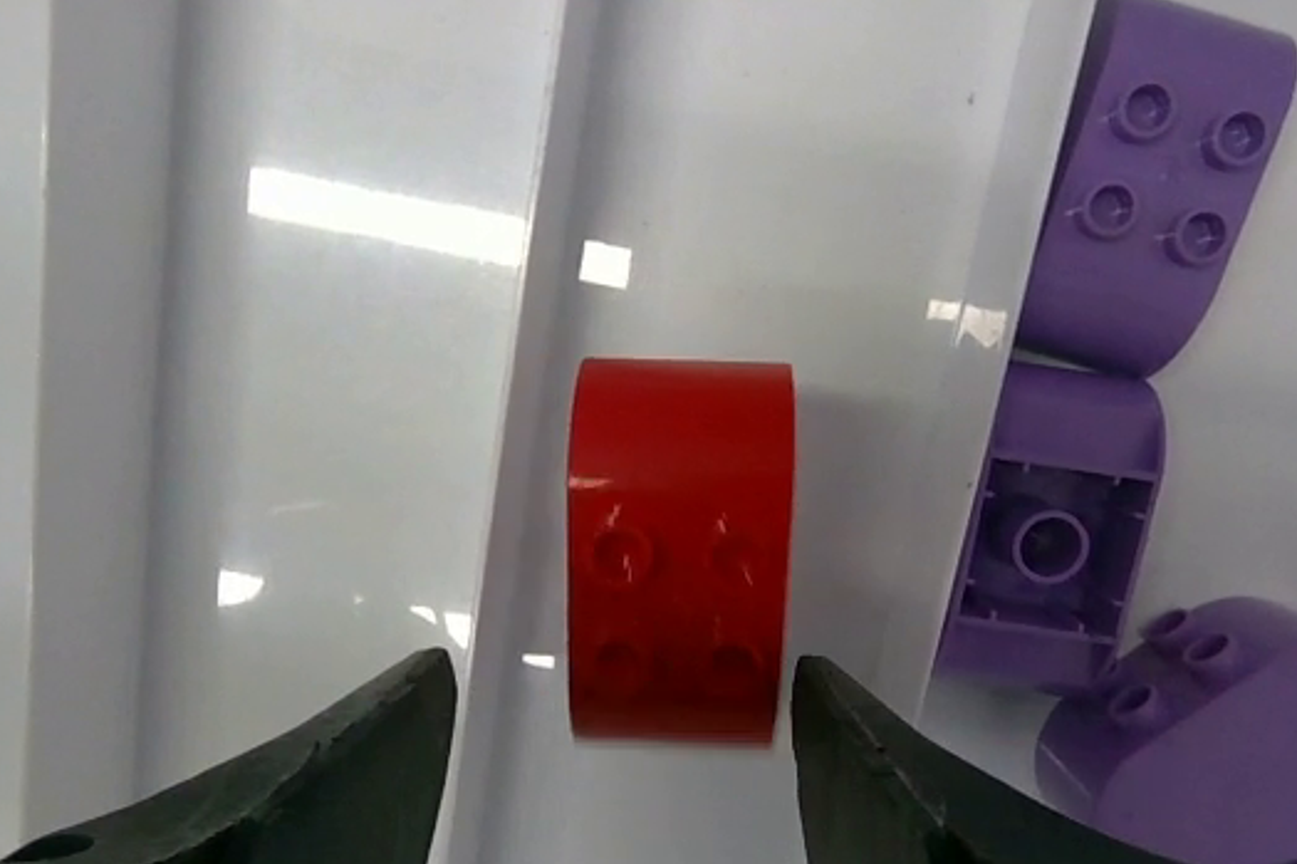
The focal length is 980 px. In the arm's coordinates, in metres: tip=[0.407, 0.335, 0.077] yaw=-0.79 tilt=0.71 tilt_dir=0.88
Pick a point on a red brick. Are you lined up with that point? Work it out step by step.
Red brick: pixel (681, 550)
Where the gripper would land if lowered straight down: (619, 677)
Offset right in the image ≈ 0.010 m
Offset up in the image ≈ 0.021 m
Image right, in the arm's axes = (cos(yaw), sin(yaw)) = (cos(-0.79), sin(-0.79)) = (0.704, -0.710)
Image up, in the arm's axes = (-sin(yaw), cos(yaw)) = (0.710, 0.704)
Move = offset right × image right + offset up × image up = 0.010 × (0.704, -0.710) + 0.021 × (0.710, 0.704) = (0.022, 0.008) m
New position = tip + move = (0.407, 0.335) + (0.022, 0.008) = (0.429, 0.343) m
Length of the move = √(0.022² + 0.008²) = 0.023 m
Lined up (within 0.02 m)? 0.023 ≥ 0.02, so no
